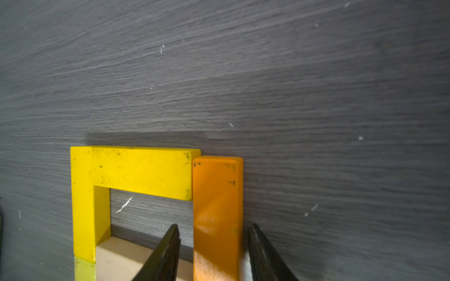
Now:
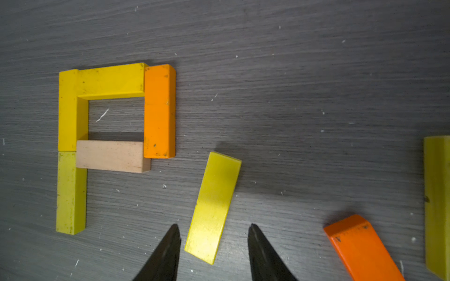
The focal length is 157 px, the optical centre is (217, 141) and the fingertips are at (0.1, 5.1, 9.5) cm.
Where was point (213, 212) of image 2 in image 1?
out of view
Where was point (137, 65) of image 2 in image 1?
[180, 155]
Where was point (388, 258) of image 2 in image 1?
out of view
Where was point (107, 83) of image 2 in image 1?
[134, 174]
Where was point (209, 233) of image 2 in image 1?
out of view
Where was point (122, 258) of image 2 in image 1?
out of view
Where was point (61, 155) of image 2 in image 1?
[78, 261]
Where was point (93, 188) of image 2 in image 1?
out of view
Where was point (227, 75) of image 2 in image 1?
[340, 174]
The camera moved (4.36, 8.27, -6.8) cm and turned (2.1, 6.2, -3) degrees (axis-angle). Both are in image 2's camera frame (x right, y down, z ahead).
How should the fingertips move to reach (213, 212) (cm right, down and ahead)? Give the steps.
Same point in image 1: out of view, so can't triangulate
Depth by eye ≈ 13.8 cm
Right of the camera ≈ -0.4 cm
Down from the camera ≈ 5.8 cm
Offset = (right, down, depth) − fingertips = (-0.4, 5.8, 13.8) − (0.1, 5.1, 9.5) = (-0.5, 0.7, 4.3) cm
Is that point where the fingertips would close? no
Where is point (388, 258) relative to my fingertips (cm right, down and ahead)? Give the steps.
Same point in image 1: out of view, so can't triangulate
Depth by eye ≈ 10.7 cm
Right of the camera ≈ 11.7 cm
Down from the camera ≈ 7.4 cm
Offset = (right, down, depth) − fingertips = (11.7, 7.4, 10.7) − (0.1, 5.1, 9.5) = (11.6, 2.3, 1.2) cm
Is that point where the fingertips would close? no
